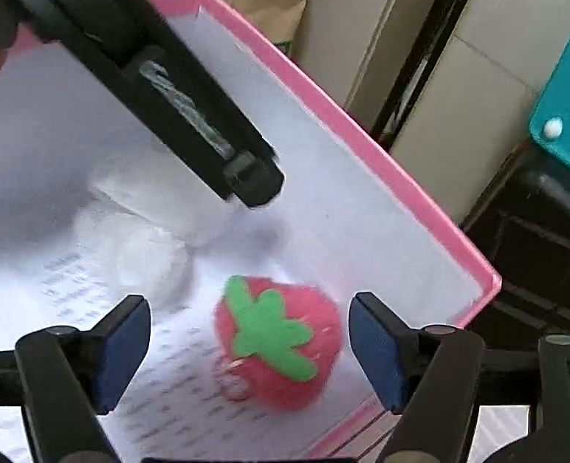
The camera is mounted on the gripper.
In camera coordinates, the strawberry plush @ (276, 351) has a depth of 24.2 cm.
Of the surface at (101, 151) and the surface at (405, 269), the more distant from the viewpoint is the surface at (101, 151).
The surface at (512, 328) is at a depth of 82.4 cm.
Of the surface at (292, 284) and the surface at (505, 243), nearest the camera position is the surface at (292, 284).
Between the strawberry plush @ (276, 351) and the surface at (505, 243), the distance is 61.0 cm.
The surface at (526, 33) appears at a camera distance of 78.9 cm.
